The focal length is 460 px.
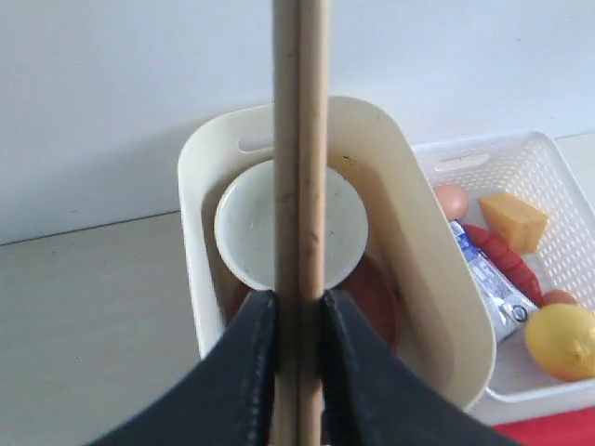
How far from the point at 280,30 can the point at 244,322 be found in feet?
0.199

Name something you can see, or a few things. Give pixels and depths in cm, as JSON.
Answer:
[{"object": "bowl", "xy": [249, 223], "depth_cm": 41.8}, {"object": "bin", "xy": [372, 113], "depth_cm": 37.1}]

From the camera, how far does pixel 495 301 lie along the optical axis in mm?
386

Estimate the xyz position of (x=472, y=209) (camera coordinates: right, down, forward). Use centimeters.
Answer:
(18.4, 0.8, 47.7)

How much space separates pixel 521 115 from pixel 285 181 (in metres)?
0.454

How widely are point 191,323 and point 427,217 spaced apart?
23.2cm

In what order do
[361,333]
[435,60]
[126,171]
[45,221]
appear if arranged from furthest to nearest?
[45,221] → [126,171] → [435,60] → [361,333]

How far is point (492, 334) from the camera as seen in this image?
28.0 centimetres

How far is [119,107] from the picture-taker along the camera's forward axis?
1.116 ft

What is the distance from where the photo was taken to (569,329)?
1.118ft

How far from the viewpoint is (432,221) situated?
33.3 cm

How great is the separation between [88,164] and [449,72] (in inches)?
12.41

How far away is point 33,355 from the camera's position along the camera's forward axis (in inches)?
15.92

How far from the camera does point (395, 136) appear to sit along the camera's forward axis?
36.1cm

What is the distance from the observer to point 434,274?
13.39 inches

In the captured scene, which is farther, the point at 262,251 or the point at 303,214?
the point at 262,251

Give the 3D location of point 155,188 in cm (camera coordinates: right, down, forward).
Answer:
(-13.3, -1.3, 43.7)

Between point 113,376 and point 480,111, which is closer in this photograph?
point 113,376
